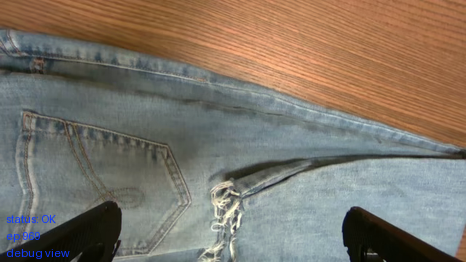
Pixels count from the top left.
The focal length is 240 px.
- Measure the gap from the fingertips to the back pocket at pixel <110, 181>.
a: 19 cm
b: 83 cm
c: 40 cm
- a
